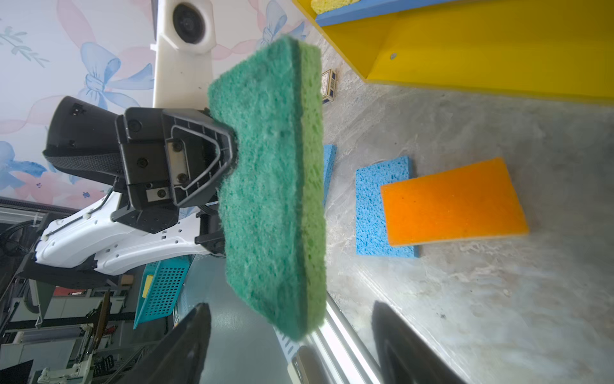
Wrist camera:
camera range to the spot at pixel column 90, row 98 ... 0.464m
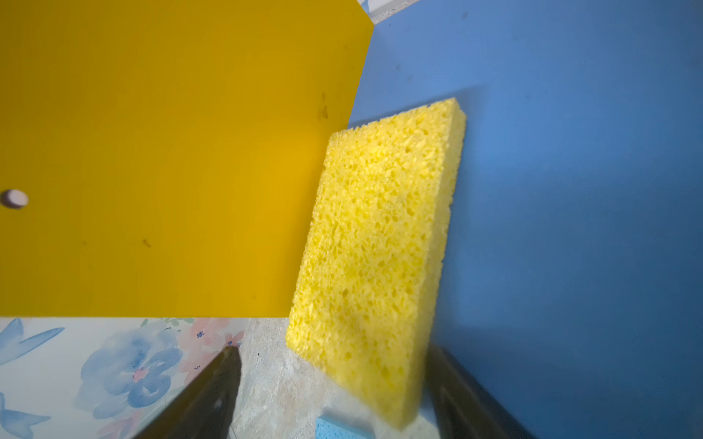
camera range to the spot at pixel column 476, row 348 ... 0.086m
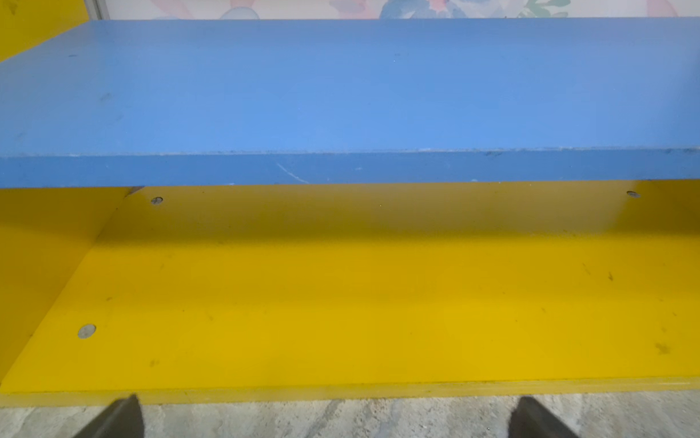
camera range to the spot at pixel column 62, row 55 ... 0.203m
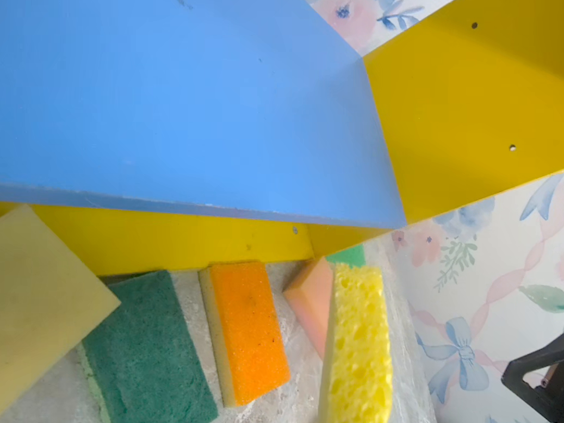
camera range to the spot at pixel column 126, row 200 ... 0.155m
